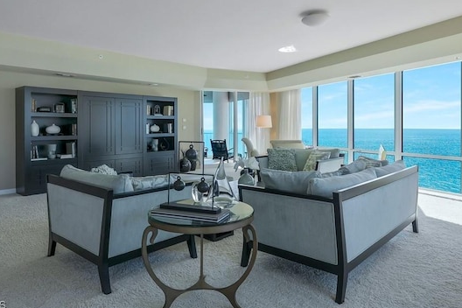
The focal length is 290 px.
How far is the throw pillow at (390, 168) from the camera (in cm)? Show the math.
Opposite edges: (375, 173), (405, 163)
Real size ≈ 32.1 cm
Size in pixels = √((405 − 375)² + (173 − 163)²) = 32 px
Distance from the camera = focal length × real size ÷ size in pixels = 290 × 32.1 ÷ 32 = 290.9 cm
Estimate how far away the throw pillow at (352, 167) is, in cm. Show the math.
Opposite edges: (341, 172), (366, 162)
Real size ≈ 28.1 cm
Size in pixels = √((366 − 341)² + (172 − 162)²) = 27 px
Distance from the camera = focal length × real size ÷ size in pixels = 290 × 28.1 ÷ 27 = 301.8 cm
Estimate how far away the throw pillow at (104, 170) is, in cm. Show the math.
Opposite edges: (90, 169), (118, 173)
Real size ≈ 28.6 cm
Size in pixels = √((118 − 90)² + (173 − 169)²) = 28 px
Distance from the camera = focal length × real size ÷ size in pixels = 290 × 28.6 ÷ 28 = 296.2 cm
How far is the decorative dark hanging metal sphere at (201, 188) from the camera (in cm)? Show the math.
Opposite edges: (202, 176), (202, 202)
Real size ≈ 19.7 cm
Size in pixels = 202 − 176 = 26 px
Distance from the camera = focal length × real size ÷ size in pixels = 290 × 19.7 ÷ 26 = 219.7 cm
